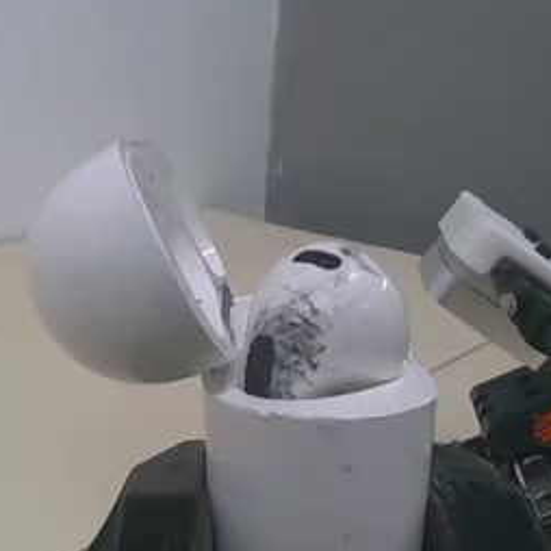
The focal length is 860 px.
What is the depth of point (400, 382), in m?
0.07
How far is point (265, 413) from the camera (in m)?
0.07
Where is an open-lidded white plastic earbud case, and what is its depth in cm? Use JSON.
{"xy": [319, 480], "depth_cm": 6.9}
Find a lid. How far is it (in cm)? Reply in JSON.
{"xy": [126, 274], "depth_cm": 6.8}
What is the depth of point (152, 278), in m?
0.07
